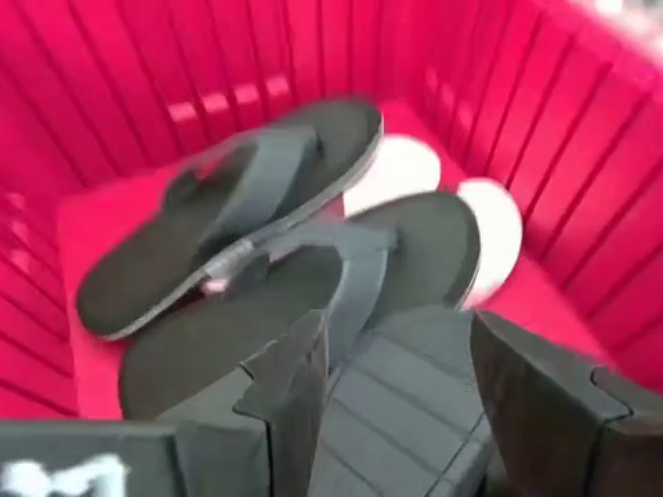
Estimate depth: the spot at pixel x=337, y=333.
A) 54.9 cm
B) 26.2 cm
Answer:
B
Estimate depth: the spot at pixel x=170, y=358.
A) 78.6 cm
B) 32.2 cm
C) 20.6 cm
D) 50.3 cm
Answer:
B
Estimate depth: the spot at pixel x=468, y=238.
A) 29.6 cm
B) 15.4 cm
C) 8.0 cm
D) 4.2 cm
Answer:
A
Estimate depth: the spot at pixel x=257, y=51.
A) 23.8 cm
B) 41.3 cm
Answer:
B
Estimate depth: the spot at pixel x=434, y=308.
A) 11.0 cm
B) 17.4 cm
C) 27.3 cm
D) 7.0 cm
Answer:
C
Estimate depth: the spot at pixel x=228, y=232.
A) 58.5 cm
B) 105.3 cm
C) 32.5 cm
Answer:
C
